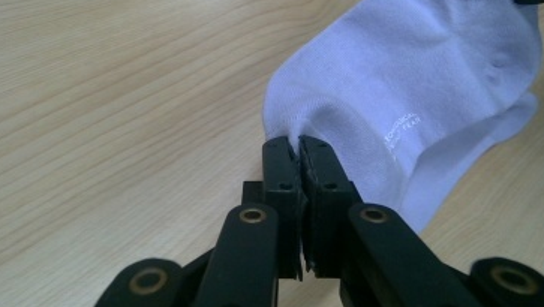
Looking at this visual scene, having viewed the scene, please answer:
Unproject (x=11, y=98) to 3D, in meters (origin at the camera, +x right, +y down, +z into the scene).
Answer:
(-0.153, -0.032, 0.183)

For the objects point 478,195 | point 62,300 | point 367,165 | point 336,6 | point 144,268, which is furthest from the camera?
point 336,6

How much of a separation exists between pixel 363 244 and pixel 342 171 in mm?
23

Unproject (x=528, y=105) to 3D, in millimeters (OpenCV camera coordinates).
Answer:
(177, -33, 228)

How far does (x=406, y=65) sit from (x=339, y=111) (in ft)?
0.198

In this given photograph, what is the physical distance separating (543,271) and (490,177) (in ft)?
0.187

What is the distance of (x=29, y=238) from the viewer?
0.155m

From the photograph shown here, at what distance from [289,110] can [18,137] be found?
0.533 feet

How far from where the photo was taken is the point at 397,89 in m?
0.146

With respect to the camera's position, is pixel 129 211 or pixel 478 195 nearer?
pixel 129 211

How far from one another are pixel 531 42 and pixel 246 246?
0.165m

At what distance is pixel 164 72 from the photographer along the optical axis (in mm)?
205

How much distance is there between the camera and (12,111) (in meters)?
0.180

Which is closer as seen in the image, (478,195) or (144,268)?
(144,268)

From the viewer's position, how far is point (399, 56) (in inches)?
5.89

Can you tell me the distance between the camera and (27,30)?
203 mm

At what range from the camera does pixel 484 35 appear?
5.98 inches

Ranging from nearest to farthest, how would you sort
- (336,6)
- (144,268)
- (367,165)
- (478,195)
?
(144,268)
(367,165)
(478,195)
(336,6)

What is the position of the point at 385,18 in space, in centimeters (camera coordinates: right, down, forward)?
(5.3, -6.2, 15.0)

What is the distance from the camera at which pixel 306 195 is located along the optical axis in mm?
87

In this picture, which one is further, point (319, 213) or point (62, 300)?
point (62, 300)

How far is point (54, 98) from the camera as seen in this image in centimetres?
18.7

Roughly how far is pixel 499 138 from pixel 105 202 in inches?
9.73
